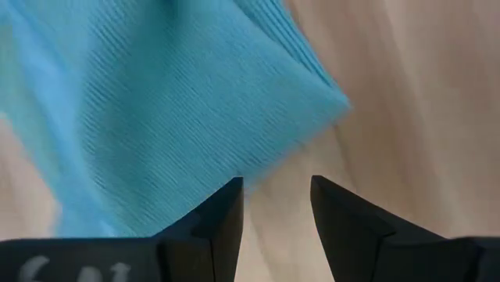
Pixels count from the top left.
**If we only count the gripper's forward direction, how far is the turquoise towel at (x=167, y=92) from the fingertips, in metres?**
Roughly 0.035 metres ahead of the tips.

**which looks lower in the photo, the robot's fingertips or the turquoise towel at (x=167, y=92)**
In the photo, the robot's fingertips appear lower than the turquoise towel at (x=167, y=92).

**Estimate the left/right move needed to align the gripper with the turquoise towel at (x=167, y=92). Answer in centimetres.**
Roughly 5.4 centimetres left.

